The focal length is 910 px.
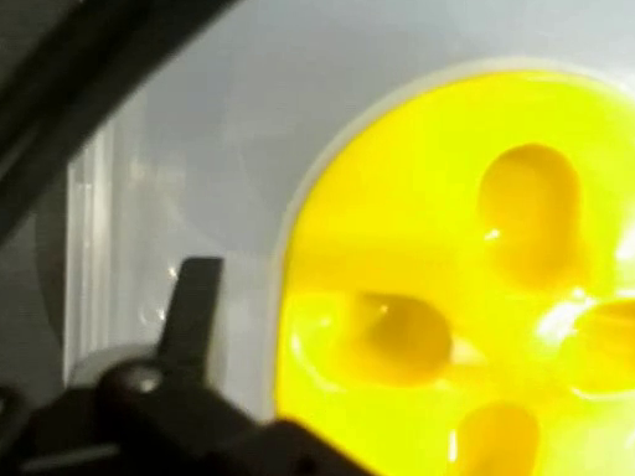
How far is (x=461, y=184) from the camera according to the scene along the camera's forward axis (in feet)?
0.576

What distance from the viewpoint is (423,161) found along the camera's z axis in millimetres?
174

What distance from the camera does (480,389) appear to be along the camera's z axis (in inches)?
7.20

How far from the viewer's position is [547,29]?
193 millimetres

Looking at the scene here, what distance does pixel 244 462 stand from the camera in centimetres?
9.2

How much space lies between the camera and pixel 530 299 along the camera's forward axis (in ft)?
0.598

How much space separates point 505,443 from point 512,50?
0.082 meters

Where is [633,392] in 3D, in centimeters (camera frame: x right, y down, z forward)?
(6.2, 3.0, 18.2)

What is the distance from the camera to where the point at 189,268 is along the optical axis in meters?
0.148

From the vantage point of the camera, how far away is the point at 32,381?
0.293 m

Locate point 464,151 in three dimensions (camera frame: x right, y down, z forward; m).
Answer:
(0.028, -0.017, 0.174)

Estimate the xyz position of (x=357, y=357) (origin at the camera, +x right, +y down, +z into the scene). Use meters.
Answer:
(0.008, 0.024, 0.182)

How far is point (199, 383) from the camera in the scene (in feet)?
0.380
